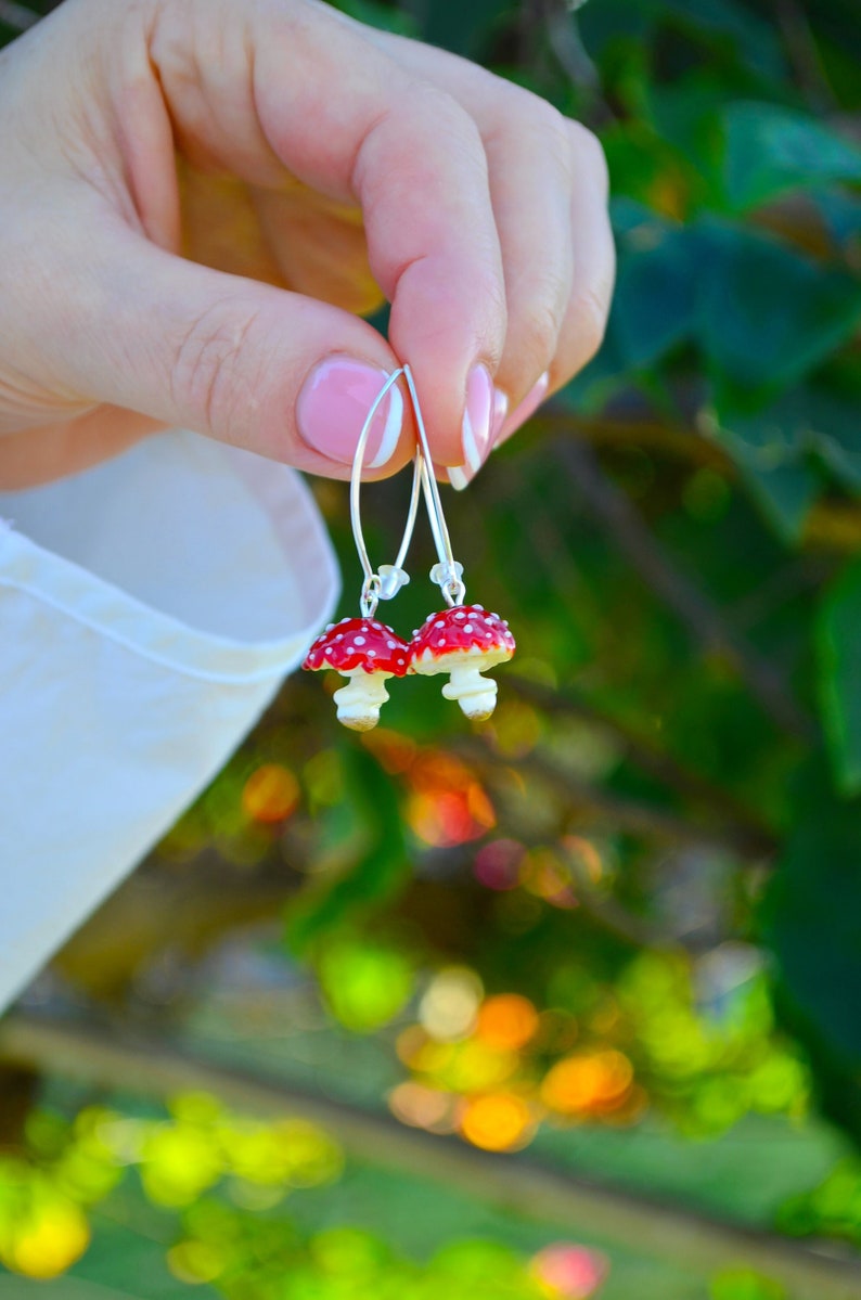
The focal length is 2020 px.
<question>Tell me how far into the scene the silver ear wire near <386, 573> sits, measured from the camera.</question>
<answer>About 0.255 m</answer>
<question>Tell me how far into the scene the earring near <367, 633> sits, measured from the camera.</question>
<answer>About 0.247 m</answer>
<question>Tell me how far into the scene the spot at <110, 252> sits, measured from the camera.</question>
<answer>About 0.245 m</answer>
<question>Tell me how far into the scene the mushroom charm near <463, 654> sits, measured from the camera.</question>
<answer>About 0.242 m</answer>
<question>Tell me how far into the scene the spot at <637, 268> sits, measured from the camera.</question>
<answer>About 0.338 m</answer>
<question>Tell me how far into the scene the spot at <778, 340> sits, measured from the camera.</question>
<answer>About 0.331 m</answer>
